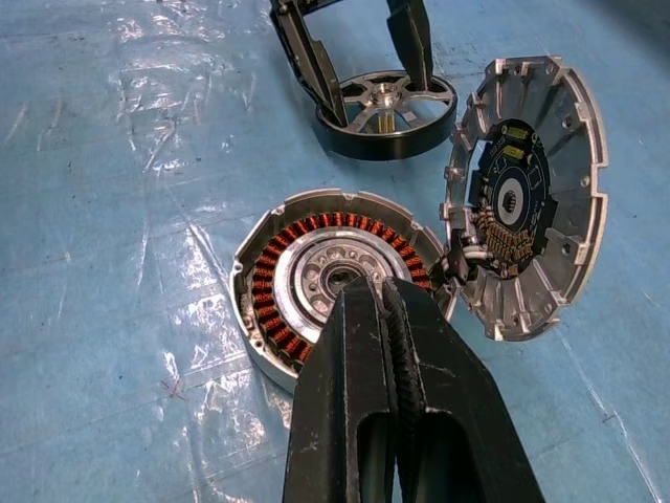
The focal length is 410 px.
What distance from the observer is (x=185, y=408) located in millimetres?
167

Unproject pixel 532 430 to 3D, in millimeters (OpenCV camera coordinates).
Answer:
(87, 76, 177)

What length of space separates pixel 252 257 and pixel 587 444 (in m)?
0.17

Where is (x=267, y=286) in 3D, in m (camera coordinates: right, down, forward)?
(-0.026, 0.014, 0.170)

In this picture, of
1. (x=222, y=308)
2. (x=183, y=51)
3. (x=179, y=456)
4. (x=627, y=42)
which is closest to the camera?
(x=179, y=456)

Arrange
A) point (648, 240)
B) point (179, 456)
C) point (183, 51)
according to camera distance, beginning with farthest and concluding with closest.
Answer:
1. point (183, 51)
2. point (648, 240)
3. point (179, 456)

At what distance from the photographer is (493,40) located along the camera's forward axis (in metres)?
0.34

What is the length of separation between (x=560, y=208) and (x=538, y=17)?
0.35m

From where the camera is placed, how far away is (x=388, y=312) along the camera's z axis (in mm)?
84

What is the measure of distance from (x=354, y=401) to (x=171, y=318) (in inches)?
5.77

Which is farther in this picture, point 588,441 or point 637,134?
point 637,134

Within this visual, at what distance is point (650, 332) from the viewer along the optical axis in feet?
0.68

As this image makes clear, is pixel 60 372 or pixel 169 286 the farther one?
pixel 169 286

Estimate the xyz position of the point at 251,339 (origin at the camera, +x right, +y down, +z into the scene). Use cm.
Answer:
(-3.0, 3.3, 16.0)

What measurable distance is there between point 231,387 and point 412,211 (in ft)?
0.44

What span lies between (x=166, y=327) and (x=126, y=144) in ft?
0.39

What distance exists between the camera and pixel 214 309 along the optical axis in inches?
7.48

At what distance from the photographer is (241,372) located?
177 mm

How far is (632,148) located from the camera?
0.929ft

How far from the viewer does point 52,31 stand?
0.29 m

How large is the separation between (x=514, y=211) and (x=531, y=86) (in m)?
0.04

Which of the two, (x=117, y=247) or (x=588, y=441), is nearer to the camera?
(x=588, y=441)

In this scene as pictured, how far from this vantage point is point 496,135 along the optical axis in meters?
0.15
